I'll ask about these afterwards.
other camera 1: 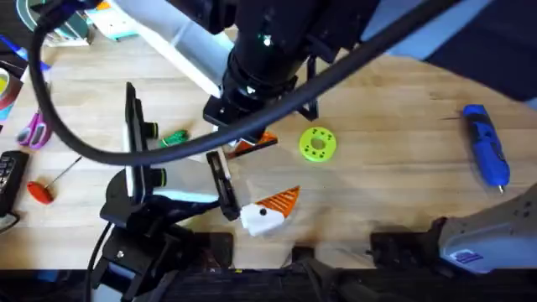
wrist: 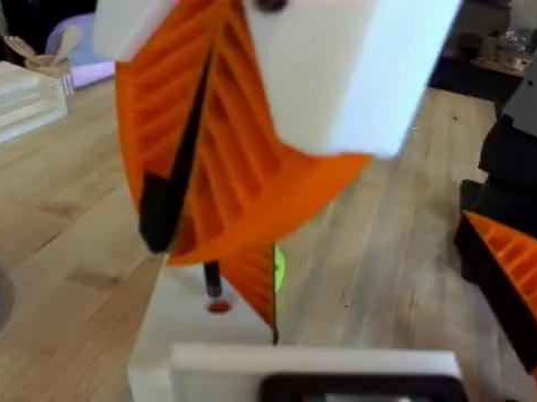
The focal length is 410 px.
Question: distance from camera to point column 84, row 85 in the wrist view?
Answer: 0.701 m

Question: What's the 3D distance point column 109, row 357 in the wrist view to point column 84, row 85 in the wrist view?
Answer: 0.542 m

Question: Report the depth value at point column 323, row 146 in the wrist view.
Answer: 0.090 m

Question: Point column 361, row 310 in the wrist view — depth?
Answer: 0.369 m

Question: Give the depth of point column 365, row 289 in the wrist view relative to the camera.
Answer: 0.390 m

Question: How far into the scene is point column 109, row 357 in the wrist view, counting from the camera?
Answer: 0.306 m

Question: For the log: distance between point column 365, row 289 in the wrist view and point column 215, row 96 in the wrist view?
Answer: 0.314 m

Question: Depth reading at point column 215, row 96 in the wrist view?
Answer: 0.120 m

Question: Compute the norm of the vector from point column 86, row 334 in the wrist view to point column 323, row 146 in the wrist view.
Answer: 0.301 m

